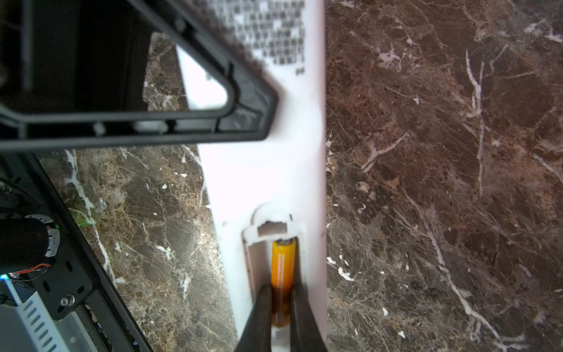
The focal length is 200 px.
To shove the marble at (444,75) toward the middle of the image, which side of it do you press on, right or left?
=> right
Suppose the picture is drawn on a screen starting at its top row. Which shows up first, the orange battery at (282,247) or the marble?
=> the marble
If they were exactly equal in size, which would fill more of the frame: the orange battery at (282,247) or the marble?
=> the orange battery
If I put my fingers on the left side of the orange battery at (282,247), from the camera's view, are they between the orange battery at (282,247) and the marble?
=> no
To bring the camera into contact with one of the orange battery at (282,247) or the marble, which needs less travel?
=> the orange battery
